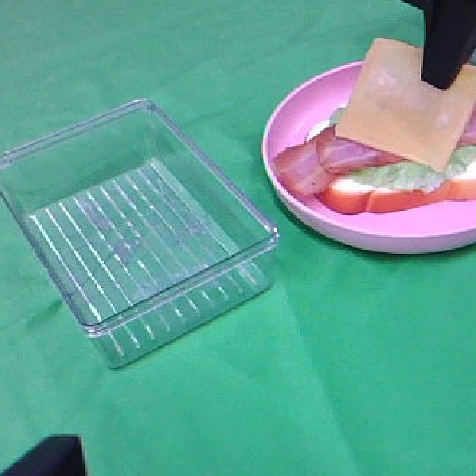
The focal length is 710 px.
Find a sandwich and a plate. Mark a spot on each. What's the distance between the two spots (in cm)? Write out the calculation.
Sandwich: pixel (407, 142), depth: about 50.7 cm
Plate: pixel (443, 225), depth: about 50.0 cm
Offset in the image plane: about 6.5 cm
Depth offset = 50.7 - 50.0 = 0.7 cm
Total distance = sqrt(offset in the image plane^2 + depth offset^2) = sqrt(6.5^2 + 0.7^2) = 6.5 cm
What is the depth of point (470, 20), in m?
0.45
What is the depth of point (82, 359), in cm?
45.0
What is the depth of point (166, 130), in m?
0.53
